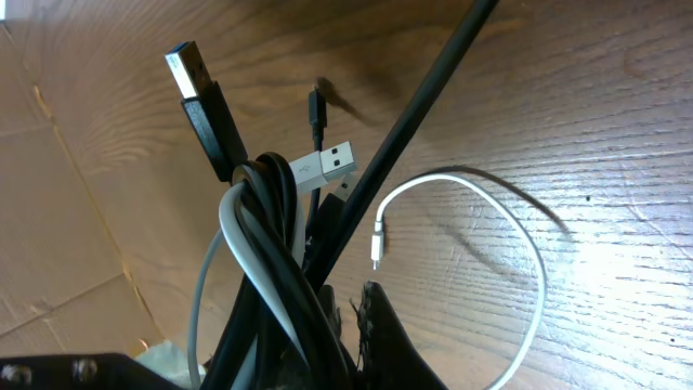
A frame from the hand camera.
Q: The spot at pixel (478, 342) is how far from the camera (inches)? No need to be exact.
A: 8in
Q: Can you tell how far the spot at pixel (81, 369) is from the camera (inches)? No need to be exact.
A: 4in
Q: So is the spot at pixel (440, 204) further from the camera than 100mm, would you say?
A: yep
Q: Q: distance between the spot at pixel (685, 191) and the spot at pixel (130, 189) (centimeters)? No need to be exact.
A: 66cm
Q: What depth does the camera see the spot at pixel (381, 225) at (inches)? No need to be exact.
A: 9in
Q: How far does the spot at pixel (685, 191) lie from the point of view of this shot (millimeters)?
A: 120mm
